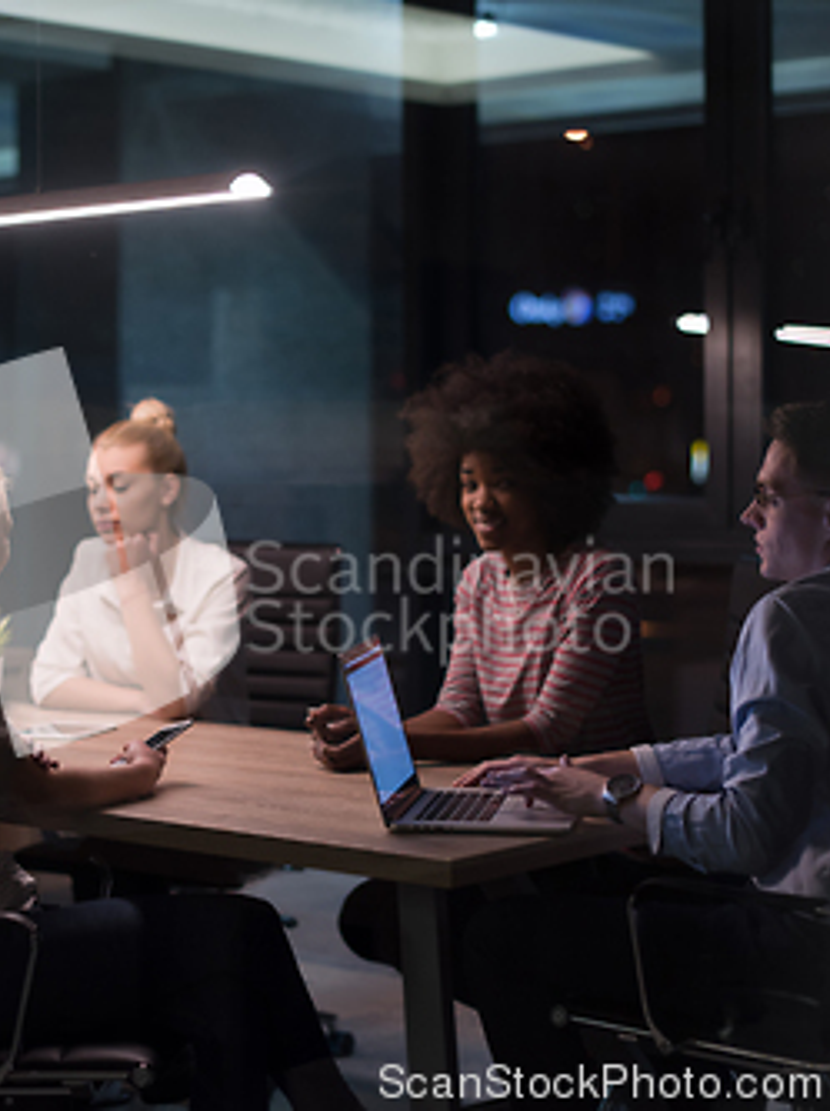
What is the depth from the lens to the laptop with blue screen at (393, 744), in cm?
230.9
